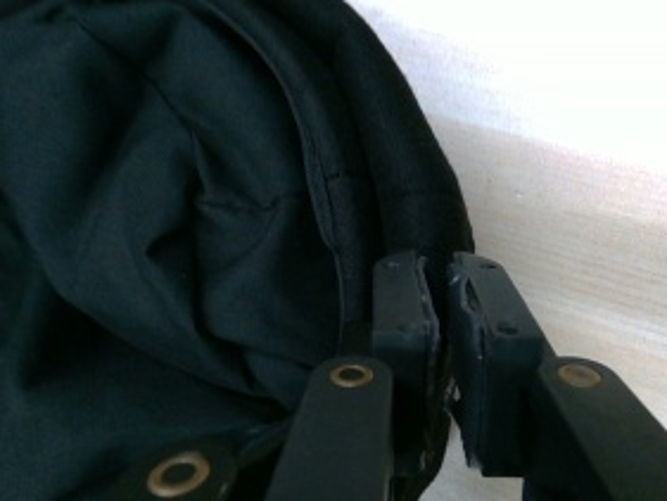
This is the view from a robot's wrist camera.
Question: Which one's nearer, the spot at pixel (625, 331) or the spot at pixel (369, 74)?
Answer: It's the spot at pixel (369, 74).

Question: please estimate depth for the spot at pixel (17, 262)
(in m)
Answer: 0.171 meters or so.

Question: Compare the spot at pixel (383, 236) with the spot at pixel (454, 473): which one is closer to the camera?
Answer: The spot at pixel (383, 236), it seems.

Question: What's the camera depth reading for the spot at pixel (262, 331) in m?
Answer: Approximately 0.125 meters.

Question: If I'm looking through this camera, how far away is the spot at pixel (267, 373) in m?
Answer: It's about 0.129 meters away.

Question: How far is the spot at pixel (267, 373) located from the spot at pixel (383, 236) in m?
Answer: approx 0.045 meters

Question: Q: distance between the spot at pixel (262, 331) and the spot at pixel (625, 331) in m?
Answer: approx 0.112 meters

